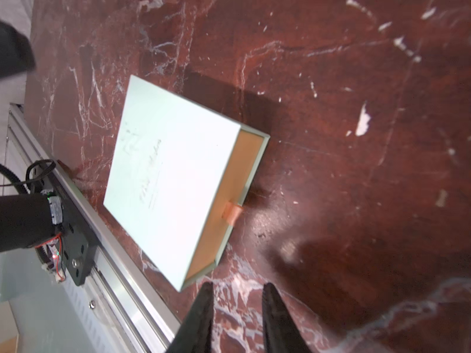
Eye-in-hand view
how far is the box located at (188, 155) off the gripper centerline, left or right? Something like 26 mm to the left.
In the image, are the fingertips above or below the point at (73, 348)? The fingertips appear above the point at (73, 348) in the image.
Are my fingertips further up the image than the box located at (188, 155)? No.
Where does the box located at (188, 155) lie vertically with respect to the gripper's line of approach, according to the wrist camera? Nudge it 51 mm up.
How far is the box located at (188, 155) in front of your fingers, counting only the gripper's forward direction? Close to 35 mm.
